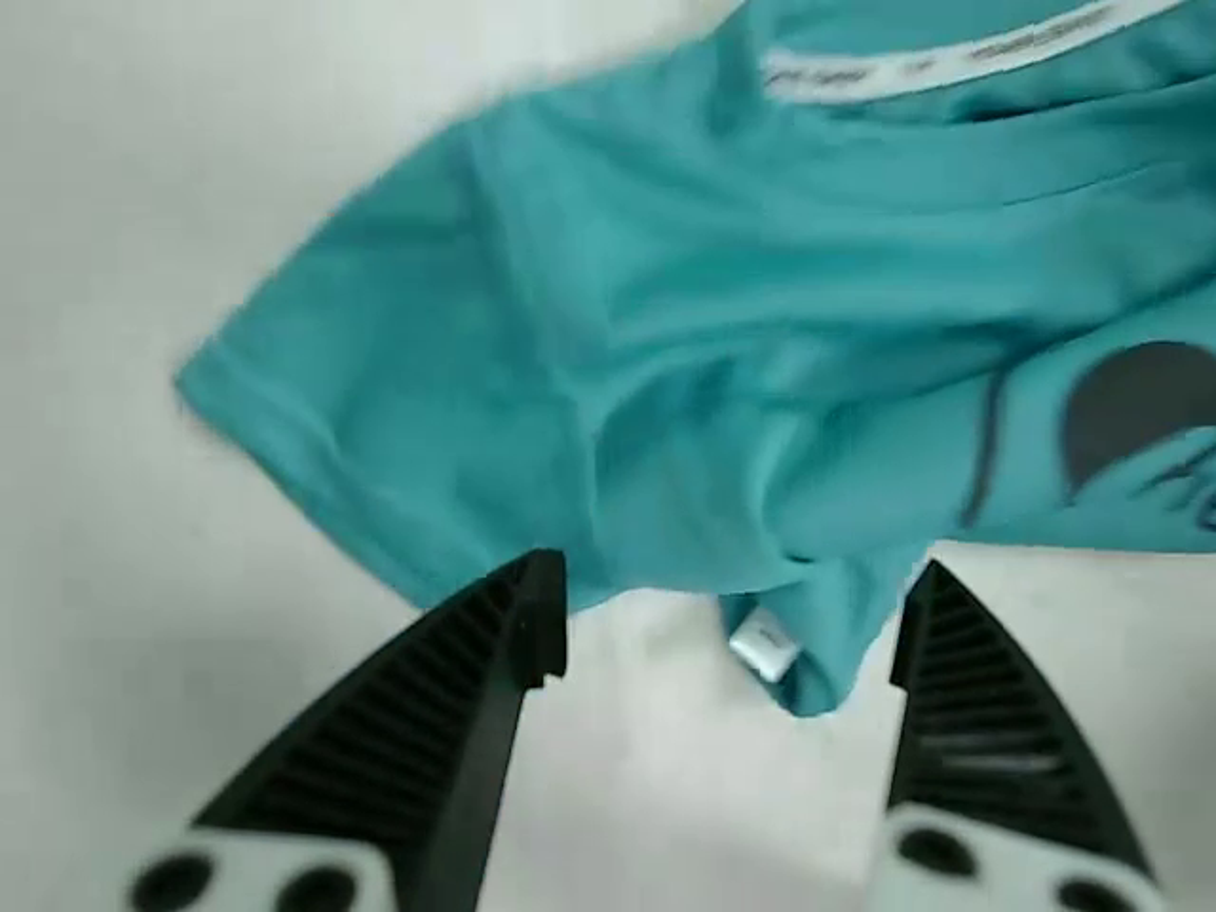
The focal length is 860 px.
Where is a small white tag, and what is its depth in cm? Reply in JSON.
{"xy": [764, 652], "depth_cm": 24.1}
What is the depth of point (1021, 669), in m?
0.098
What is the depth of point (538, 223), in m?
0.213
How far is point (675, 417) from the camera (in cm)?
22.5
